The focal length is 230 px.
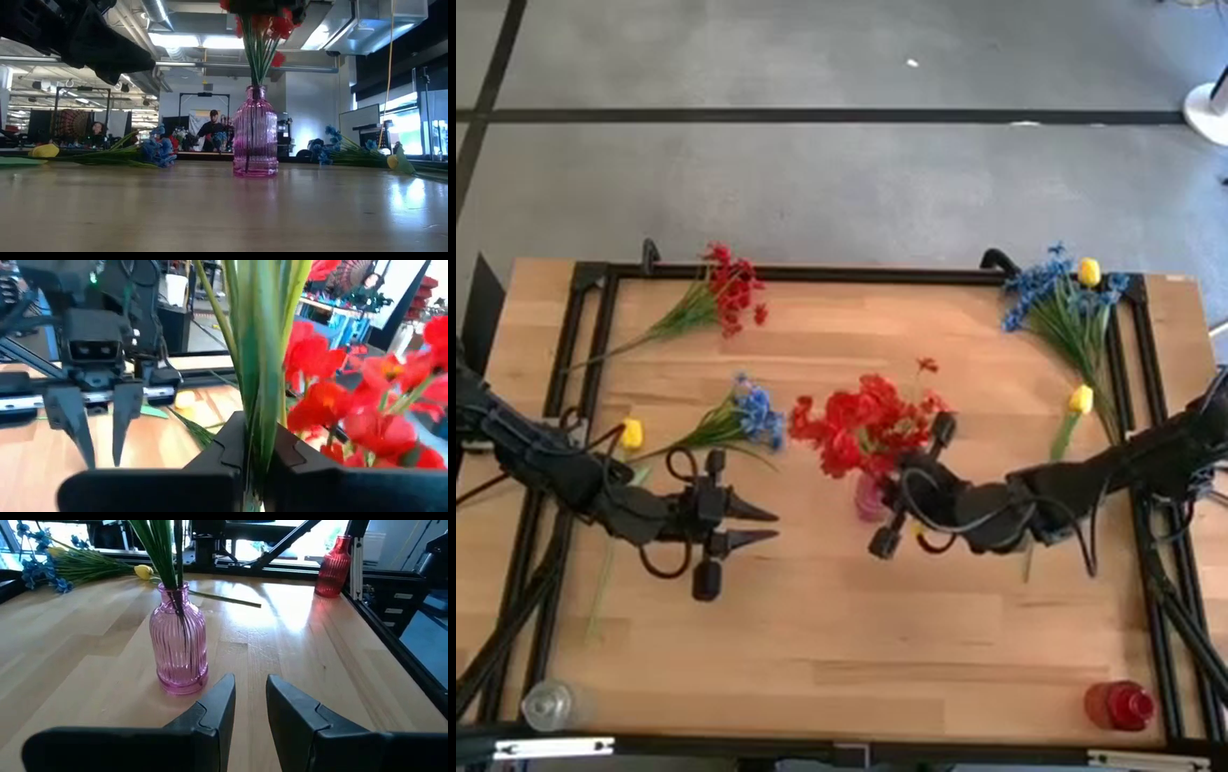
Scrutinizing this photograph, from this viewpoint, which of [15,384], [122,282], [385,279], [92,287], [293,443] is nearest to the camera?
[293,443]

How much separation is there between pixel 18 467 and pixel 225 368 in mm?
530

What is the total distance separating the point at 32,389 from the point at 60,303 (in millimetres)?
90

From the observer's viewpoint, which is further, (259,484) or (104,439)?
(104,439)

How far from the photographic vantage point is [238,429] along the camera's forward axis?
83 millimetres

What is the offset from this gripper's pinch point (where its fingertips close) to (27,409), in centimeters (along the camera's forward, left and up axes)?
(10.2, 19.5, -0.5)

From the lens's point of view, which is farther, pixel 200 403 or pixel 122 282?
pixel 200 403

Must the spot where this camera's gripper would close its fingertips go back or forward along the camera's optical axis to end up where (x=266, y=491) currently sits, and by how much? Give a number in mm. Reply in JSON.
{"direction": "back", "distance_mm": 31}

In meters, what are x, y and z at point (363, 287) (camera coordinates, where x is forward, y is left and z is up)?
(3.084, -1.935, 1.338)

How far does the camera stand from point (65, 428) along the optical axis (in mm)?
213

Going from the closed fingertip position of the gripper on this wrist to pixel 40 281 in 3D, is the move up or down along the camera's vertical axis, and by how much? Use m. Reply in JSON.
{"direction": "up", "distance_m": 0.117}

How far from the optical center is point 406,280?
3.161 metres

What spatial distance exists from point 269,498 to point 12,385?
0.235 meters

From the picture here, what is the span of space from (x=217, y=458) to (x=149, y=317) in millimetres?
451

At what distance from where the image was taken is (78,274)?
218 millimetres

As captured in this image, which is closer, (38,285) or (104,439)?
(38,285)

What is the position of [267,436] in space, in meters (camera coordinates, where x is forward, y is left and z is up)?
(0.075, -0.015, -0.017)

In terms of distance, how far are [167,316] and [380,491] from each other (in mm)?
2749

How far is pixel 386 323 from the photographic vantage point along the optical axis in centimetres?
341.1

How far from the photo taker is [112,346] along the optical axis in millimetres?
217

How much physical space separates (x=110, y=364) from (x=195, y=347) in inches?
114.05

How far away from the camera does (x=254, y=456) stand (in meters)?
0.080

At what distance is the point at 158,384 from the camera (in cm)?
27.6

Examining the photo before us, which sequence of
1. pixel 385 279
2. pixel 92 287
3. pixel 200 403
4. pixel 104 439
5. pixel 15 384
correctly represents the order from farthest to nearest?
pixel 385 279, pixel 200 403, pixel 104 439, pixel 92 287, pixel 15 384

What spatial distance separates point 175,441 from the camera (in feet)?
1.390

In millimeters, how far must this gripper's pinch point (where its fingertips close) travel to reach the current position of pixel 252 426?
30

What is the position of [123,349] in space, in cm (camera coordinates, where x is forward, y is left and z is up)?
(22.8, 10.1, 3.5)
